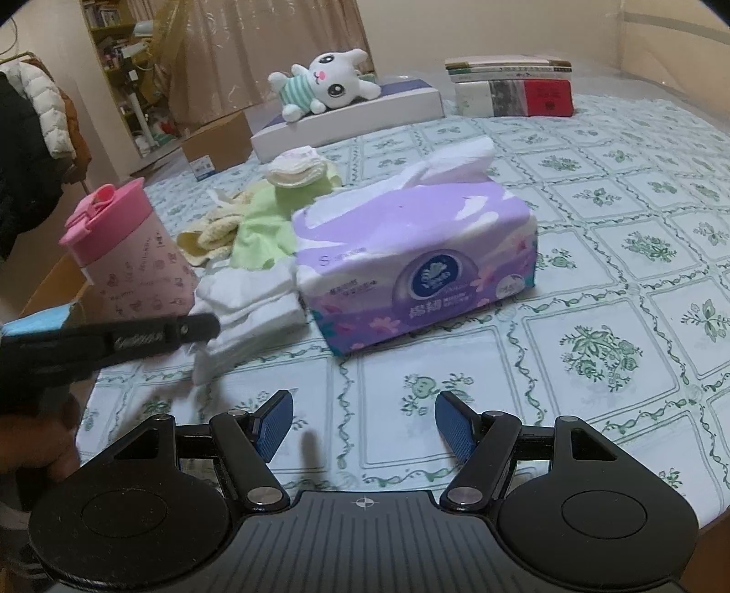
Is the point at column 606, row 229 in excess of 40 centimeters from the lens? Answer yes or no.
No.
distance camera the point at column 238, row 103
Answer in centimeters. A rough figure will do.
Around 186 centimeters.
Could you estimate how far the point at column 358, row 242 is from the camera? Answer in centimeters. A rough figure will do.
Roughly 17 centimeters.
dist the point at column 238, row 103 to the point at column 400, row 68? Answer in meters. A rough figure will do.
I get 1.28 meters.
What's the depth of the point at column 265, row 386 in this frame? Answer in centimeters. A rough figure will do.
I'd estimate 21 centimeters.
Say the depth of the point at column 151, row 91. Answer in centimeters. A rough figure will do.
Looks like 151 centimeters.
